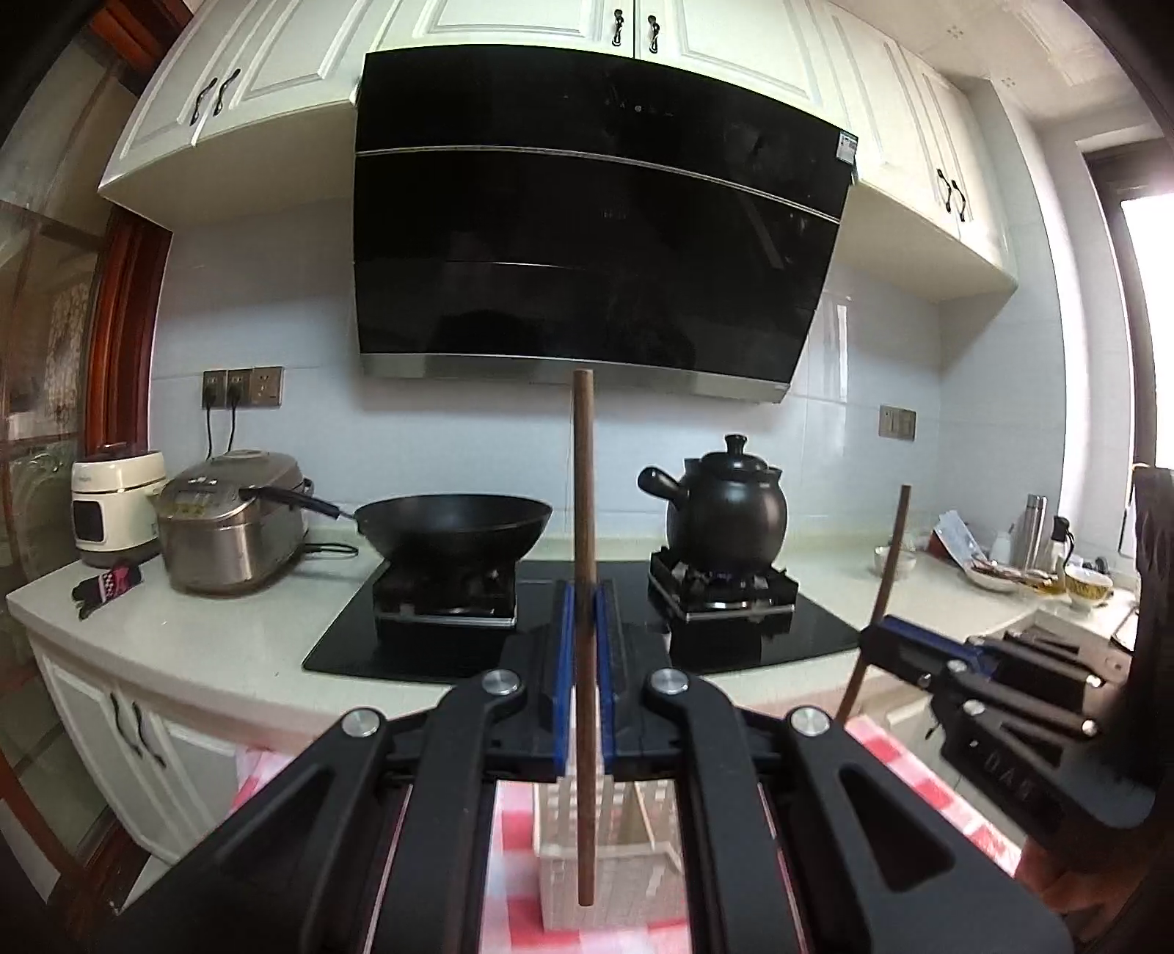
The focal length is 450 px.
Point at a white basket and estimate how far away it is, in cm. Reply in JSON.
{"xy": [637, 856], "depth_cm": 21.1}
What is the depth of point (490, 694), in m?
0.075
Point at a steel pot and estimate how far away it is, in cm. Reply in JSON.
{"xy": [727, 508], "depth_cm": 67.1}
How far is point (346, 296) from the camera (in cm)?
85.1
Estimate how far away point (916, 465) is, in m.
1.149
